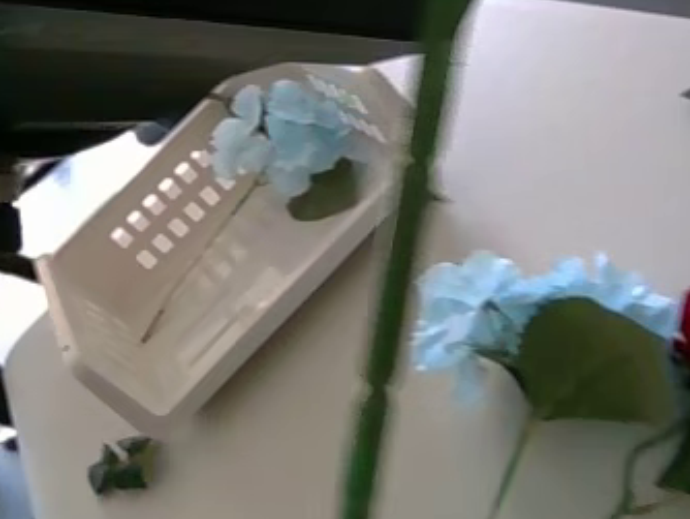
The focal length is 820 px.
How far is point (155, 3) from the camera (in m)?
0.109
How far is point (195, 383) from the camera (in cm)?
68.6
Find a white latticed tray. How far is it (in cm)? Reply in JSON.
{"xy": [158, 300], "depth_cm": 86.9}
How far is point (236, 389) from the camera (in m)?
0.713
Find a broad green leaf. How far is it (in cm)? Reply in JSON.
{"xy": [571, 354], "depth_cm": 43.8}
